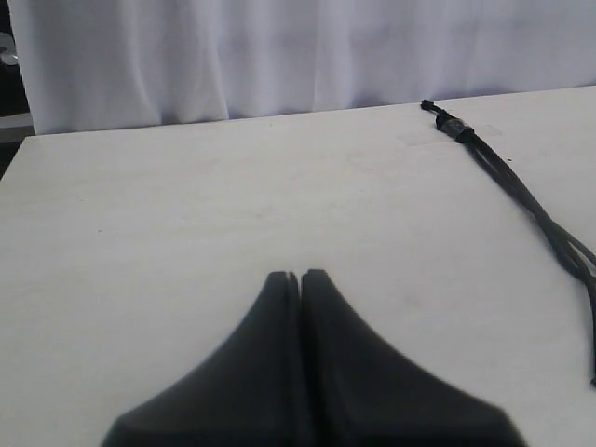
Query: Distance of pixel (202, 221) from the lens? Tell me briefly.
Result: Looks like 18.9 inches.
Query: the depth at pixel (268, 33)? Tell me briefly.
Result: 24.7 inches.
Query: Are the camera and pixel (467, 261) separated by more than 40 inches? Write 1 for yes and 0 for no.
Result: 0
